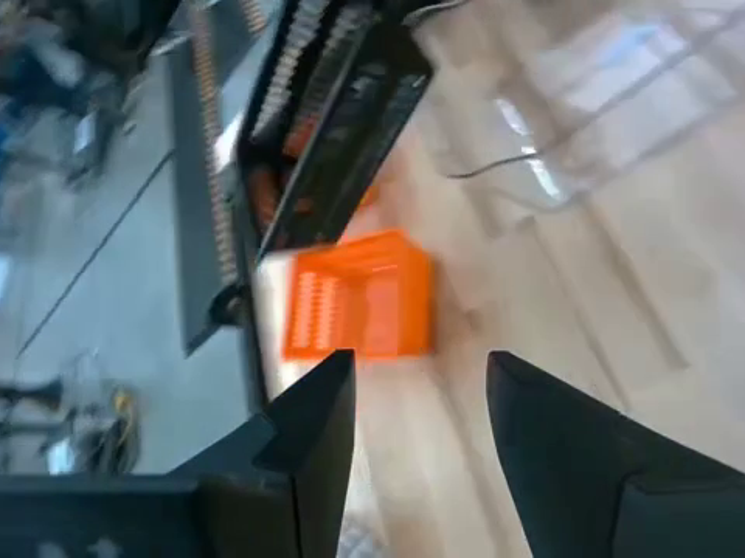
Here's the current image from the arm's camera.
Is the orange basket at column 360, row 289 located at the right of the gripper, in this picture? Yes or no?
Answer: No
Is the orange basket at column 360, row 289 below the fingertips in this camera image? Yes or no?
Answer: No.
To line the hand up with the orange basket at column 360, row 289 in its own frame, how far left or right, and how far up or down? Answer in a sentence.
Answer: In the end effector's frame, pointing the fingers straight at the orange basket at column 360, row 289 calls for a shift of 28 mm to the left and 128 mm down.
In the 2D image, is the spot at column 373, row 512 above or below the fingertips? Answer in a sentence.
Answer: The spot at column 373, row 512 appears below the fingertips in the 2D image.
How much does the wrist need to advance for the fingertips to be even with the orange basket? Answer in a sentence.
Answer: Counting only the direction the gripper points, the orange basket is ahead of the jaw tips by 392 mm.
